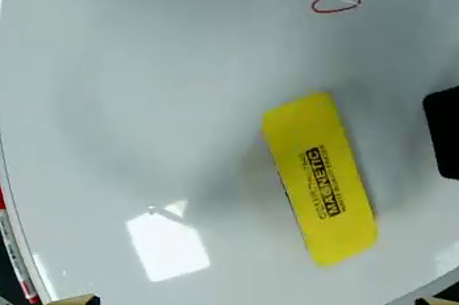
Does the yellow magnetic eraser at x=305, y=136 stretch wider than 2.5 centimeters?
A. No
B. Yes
B
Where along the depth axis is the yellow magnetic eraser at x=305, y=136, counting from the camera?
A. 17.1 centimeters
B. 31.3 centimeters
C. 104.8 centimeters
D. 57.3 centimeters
A
